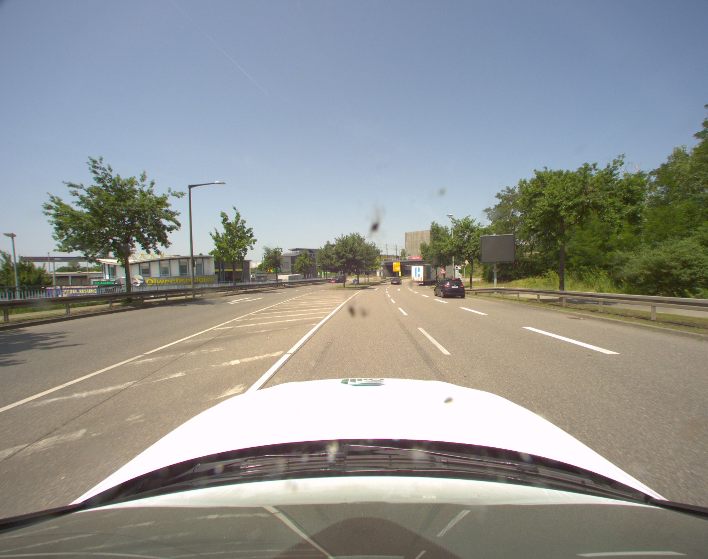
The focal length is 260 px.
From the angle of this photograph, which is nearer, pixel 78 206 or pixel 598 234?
pixel 78 206

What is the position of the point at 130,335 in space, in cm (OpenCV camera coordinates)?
(-638, 159, 741)

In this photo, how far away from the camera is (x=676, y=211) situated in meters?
14.5

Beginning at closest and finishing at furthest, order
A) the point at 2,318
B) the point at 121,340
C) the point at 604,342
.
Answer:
the point at 604,342 → the point at 121,340 → the point at 2,318

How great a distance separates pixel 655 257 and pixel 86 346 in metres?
22.1

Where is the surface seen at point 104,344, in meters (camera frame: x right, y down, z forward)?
(-6.22, 1.61, 6.48)

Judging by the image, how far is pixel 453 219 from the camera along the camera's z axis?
25.4m

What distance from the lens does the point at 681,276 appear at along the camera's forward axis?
12030mm

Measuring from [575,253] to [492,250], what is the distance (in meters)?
9.59

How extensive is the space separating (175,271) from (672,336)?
157 ft

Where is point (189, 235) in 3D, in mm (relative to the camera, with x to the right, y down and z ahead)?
(-12678, -3130, 19846)

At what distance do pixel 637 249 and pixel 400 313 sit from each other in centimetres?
1636

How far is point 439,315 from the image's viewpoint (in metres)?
11.0

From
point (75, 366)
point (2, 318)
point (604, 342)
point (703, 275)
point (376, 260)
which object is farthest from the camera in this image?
point (376, 260)

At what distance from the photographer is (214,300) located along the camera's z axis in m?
19.2

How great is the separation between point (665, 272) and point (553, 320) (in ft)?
31.7

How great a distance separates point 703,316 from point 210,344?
14.9 meters

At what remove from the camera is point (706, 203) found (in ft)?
49.3

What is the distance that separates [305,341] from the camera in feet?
21.5

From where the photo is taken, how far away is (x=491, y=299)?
18.2 m

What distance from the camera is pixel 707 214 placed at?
14.9 meters

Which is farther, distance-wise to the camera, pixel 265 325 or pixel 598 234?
pixel 598 234

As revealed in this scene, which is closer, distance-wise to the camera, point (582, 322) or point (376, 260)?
point (582, 322)
